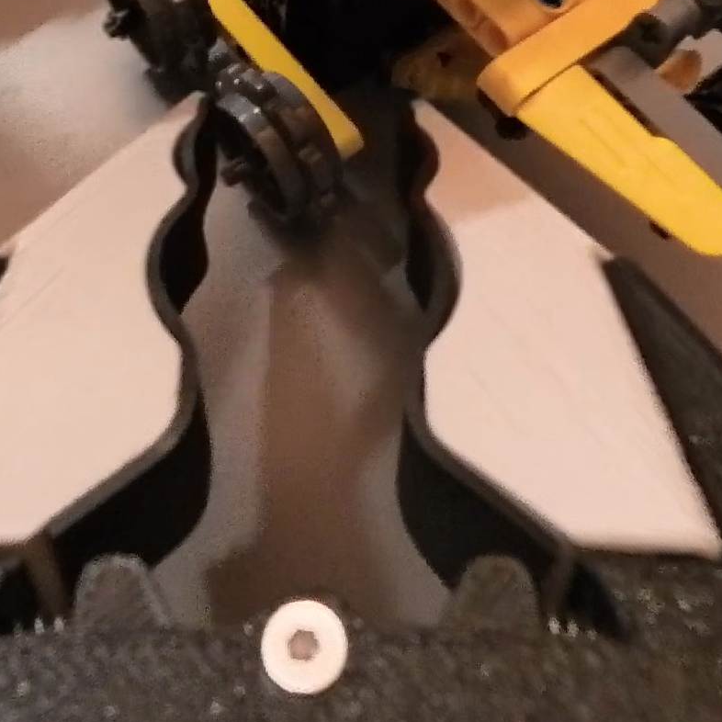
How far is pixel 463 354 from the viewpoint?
0.083 metres

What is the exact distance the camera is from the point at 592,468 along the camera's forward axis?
0.075 metres

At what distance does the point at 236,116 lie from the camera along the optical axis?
143mm

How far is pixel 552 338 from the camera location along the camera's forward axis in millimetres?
85

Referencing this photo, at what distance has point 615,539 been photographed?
70 mm

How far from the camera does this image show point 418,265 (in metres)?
0.111

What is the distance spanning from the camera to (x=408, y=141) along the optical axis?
0.403 ft

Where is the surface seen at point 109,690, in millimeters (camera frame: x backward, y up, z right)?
(-56, -21, -17)

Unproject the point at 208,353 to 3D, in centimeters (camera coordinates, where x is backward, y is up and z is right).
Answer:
(-16.9, 0.4, -3.5)

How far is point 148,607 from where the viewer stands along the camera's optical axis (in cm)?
6.4

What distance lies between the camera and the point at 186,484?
0.077 m
